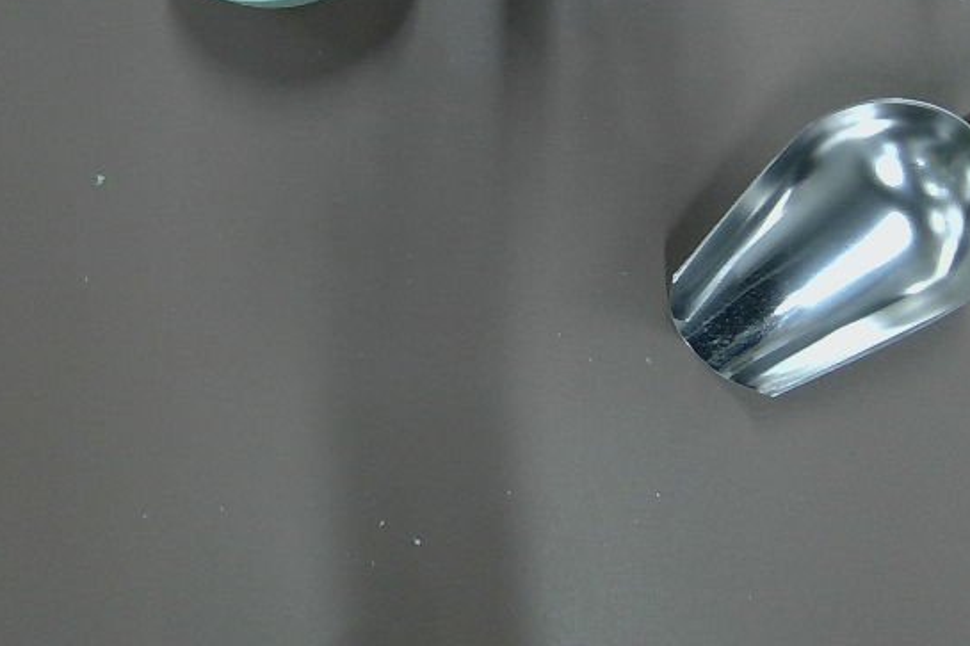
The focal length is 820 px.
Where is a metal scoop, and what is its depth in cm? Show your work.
Location: (871, 228)
Edge pixels: (808, 129), (909, 331)
Apparent size = √((909 − 808)² + (331 − 129)²) = 226 px
Real size ≈ 9.7 cm
Depth = focal length × real size / apparent size = 820 × 9.7 / 226 = 35.2 cm
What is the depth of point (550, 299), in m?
0.399
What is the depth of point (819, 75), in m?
0.390
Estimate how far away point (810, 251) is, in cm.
36.4
